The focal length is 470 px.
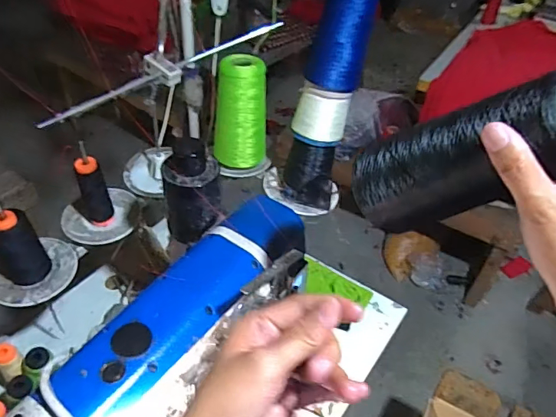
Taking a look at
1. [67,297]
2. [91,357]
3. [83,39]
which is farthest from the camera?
[83,39]

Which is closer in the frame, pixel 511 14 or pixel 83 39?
pixel 511 14

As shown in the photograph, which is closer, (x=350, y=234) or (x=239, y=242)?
(x=239, y=242)

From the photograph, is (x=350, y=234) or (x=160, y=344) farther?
(x=350, y=234)

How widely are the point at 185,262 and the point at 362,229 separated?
1523mm

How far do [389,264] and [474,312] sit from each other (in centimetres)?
35.2

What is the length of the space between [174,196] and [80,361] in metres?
0.223

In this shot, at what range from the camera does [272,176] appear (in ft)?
2.587

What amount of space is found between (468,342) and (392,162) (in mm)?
1505

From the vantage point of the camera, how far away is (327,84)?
662mm

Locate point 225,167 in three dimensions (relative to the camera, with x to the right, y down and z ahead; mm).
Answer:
(-93, -69, 796)

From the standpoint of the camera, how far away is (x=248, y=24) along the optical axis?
9.163ft

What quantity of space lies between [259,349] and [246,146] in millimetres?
556

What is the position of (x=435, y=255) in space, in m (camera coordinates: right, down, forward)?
(0.613, 0.189, 1.868)

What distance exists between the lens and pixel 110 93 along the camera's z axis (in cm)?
41.8

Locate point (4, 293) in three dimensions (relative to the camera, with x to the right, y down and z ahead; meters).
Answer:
(-0.383, 0.119, 0.623)

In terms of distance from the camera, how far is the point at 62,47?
2.251 metres

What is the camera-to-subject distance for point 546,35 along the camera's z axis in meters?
1.623

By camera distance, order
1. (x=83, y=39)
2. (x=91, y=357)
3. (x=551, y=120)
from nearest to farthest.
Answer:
(x=551, y=120), (x=91, y=357), (x=83, y=39)

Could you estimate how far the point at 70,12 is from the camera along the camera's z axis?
2.160 metres

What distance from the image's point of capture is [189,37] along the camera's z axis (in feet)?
2.370

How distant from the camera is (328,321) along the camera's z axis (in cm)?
27.3

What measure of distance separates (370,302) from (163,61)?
621mm
